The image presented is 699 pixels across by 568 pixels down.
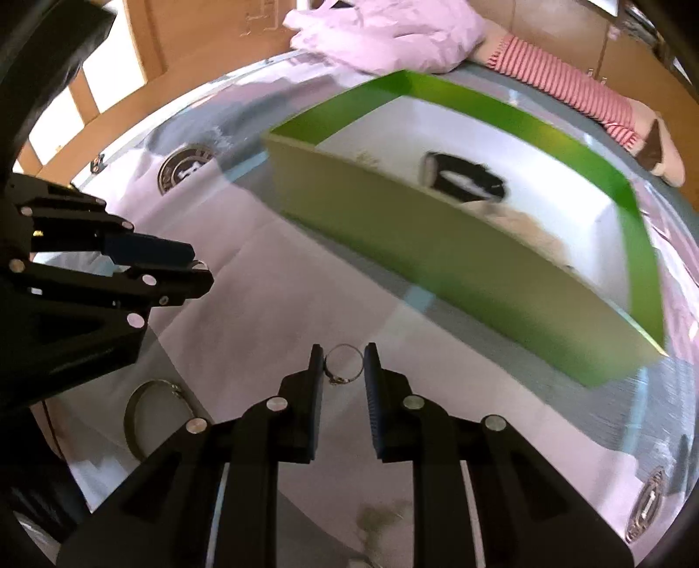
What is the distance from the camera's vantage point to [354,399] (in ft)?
0.435

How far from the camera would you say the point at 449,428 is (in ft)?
0.207

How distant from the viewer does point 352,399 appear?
132 mm

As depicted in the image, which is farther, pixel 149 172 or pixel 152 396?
pixel 149 172

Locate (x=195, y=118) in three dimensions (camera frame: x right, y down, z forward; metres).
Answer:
(-0.255, -0.284, 0.342)

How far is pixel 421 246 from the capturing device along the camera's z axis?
13.8cm

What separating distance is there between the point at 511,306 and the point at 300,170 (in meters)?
0.142

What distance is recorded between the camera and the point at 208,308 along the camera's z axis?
16.2 centimetres

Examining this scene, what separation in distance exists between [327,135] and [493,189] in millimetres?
150

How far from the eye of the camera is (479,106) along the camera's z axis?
0.674ft

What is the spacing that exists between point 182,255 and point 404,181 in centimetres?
12.1

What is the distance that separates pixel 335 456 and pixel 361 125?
25.7 centimetres

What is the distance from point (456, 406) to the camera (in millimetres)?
127

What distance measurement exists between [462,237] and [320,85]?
38.9 centimetres

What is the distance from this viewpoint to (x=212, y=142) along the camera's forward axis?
0.856 ft

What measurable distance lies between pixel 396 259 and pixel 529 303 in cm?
8.2

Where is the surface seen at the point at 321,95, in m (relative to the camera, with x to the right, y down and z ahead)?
(-0.036, -0.284, 0.332)

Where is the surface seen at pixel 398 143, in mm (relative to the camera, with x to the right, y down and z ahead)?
(55, -147, 250)

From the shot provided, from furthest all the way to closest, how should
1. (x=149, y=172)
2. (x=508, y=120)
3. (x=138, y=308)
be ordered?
(x=149, y=172)
(x=508, y=120)
(x=138, y=308)

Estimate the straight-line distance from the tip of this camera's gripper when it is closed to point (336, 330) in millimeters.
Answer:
27

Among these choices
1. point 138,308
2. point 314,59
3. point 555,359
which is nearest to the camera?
point 138,308

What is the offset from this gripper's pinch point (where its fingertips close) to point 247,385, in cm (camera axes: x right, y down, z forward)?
(-5.6, 2.0, 0.8)

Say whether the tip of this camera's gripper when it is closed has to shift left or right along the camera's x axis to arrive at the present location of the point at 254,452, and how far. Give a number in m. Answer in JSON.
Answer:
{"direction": "left", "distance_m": 0.024}

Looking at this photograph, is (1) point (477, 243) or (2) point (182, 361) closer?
(1) point (477, 243)

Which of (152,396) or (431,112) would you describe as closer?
(152,396)

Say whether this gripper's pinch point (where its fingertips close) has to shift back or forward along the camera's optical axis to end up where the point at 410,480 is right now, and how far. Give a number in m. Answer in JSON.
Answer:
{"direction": "back", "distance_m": 0.022}

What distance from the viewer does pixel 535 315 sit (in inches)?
4.56
